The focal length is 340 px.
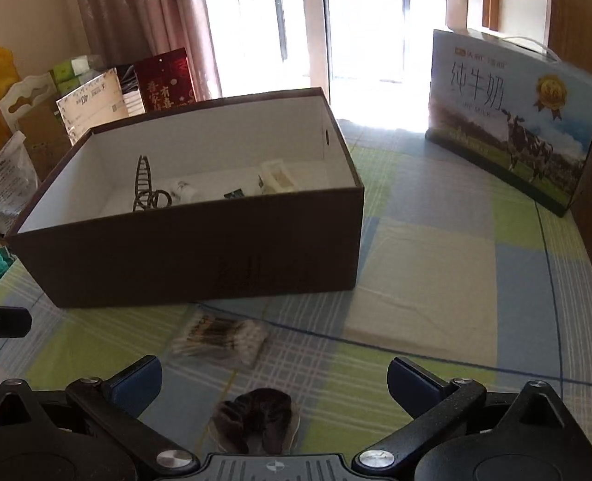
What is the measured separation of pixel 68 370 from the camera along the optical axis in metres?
0.274

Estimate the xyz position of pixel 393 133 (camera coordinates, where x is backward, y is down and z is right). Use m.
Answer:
(-0.590, -0.195, 0.178)

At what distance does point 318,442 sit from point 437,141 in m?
0.508

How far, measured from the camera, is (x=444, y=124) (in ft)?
1.700

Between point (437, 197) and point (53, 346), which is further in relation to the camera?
point (437, 197)

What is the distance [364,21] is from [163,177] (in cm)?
228.5

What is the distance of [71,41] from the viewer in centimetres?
147.2

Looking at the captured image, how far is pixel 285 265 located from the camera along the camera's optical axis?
12.03 inches

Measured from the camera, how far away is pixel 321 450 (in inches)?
8.72

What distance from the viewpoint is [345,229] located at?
11.00 inches

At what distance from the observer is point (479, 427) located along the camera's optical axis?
2.91 inches

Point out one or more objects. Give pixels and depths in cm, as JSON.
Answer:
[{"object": "blue milk carton box", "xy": [515, 115], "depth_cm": 39.4}, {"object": "dark hair scrunchie", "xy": [256, 419], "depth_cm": 21.6}]

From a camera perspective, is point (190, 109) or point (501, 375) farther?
point (190, 109)

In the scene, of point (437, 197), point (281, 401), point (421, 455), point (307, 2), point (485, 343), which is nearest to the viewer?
point (421, 455)

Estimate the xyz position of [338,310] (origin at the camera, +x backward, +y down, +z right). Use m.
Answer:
(-0.319, 0.065, 0.040)

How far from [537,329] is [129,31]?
6.576ft

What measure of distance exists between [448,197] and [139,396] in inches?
17.58

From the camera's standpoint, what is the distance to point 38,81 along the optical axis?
3.709ft
